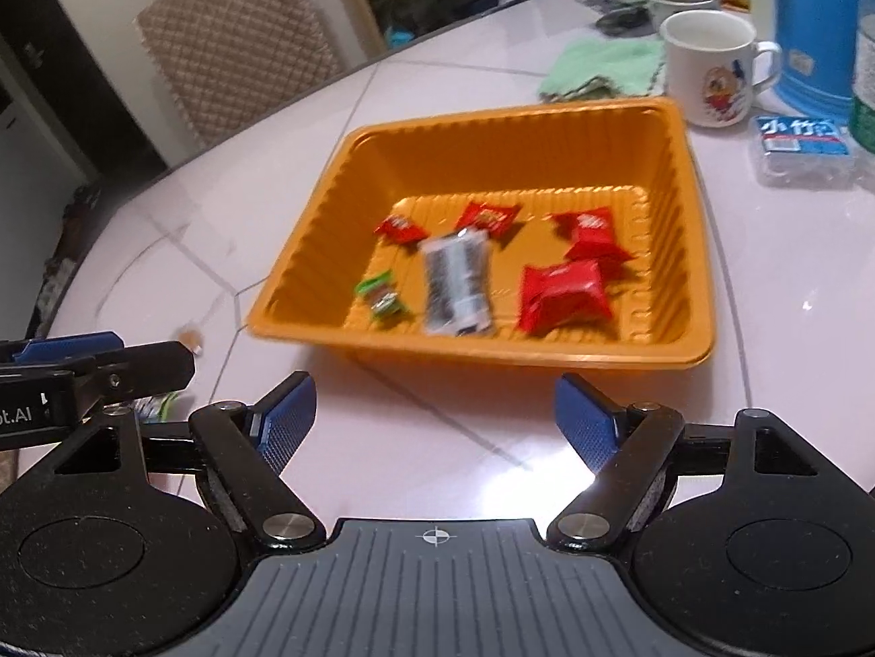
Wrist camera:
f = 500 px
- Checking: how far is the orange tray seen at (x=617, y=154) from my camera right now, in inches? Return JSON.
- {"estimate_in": 14.1}
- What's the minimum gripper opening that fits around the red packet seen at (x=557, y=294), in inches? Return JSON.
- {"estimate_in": 1.4}
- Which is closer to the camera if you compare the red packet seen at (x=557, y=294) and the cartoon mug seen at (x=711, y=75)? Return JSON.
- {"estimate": "red packet"}
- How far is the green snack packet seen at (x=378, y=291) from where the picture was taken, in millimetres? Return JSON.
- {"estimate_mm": 359}
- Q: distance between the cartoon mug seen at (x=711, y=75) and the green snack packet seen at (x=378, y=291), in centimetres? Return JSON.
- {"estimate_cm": 31.1}
